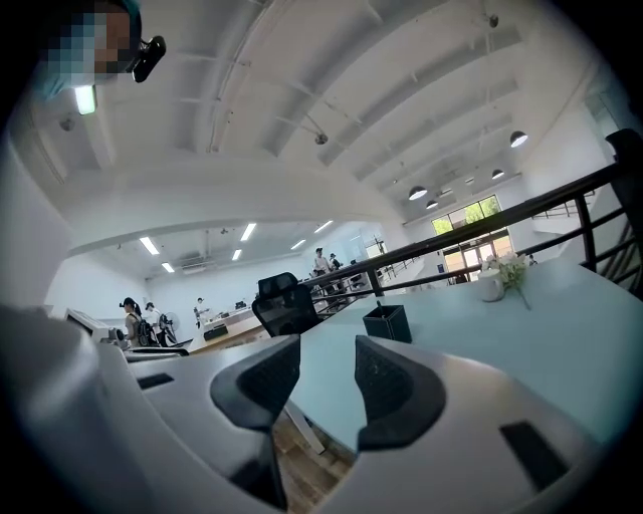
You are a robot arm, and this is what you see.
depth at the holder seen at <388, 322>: 0.4 m.
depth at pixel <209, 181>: 1.9 m.
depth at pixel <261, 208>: 2.3 m.
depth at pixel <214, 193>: 1.9 m.
